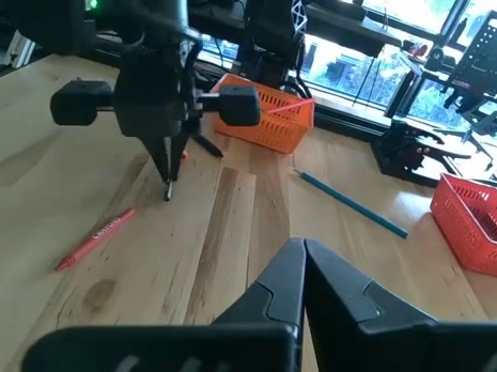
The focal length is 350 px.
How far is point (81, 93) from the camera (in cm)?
28.6
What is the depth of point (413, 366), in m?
0.040
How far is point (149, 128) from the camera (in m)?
0.285
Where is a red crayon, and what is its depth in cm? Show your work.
Location: (111, 228)
Edge pixels: (57, 270), (132, 210)
Apparent span = sqrt((132 - 57)^2 + (270 - 210)^2) = 96 px
Physical span ≈ 8.1 cm
Depth = focal length * physical span / apparent span = 350 * 8.1 / 96 = 29.5 cm
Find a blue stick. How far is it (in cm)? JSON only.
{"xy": [308, 177], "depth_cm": 47.6}
